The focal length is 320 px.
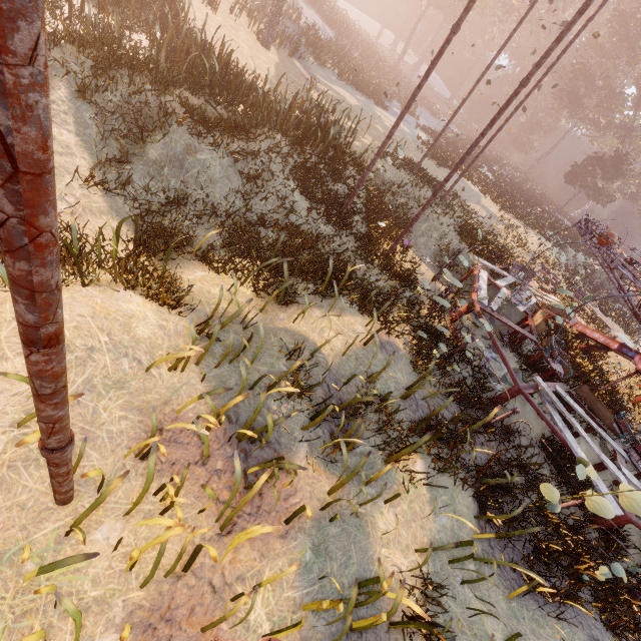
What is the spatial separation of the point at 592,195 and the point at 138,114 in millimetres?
52966

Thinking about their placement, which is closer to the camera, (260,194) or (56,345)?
(56,345)

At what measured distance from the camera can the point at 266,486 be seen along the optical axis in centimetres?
463

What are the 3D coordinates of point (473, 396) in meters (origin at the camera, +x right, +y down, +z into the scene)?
(3.86, 1.91, 8.11)

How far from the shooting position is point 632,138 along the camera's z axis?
4803cm

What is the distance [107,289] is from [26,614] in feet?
12.1

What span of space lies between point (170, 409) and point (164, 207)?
526 cm

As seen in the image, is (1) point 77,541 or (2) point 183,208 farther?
(2) point 183,208

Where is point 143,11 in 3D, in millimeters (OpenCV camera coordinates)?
(-6235, -10898, 11305)

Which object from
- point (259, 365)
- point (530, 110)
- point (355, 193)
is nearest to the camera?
point (259, 365)

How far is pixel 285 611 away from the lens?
12.3ft

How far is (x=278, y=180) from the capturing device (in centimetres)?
932

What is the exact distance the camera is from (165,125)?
7.59 meters

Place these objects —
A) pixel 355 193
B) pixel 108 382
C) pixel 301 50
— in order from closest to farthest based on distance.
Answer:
pixel 108 382, pixel 355 193, pixel 301 50

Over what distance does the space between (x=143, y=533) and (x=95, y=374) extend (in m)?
1.96

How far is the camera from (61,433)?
2.13 meters

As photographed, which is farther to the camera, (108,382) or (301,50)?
(301,50)

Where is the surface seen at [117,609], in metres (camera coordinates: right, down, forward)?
(-1.86, 2.65, 2.94)

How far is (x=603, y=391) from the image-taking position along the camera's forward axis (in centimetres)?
1152

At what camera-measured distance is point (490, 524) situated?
635cm

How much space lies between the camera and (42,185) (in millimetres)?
972

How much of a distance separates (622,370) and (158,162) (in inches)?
821

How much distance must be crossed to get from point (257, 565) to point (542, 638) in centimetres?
499
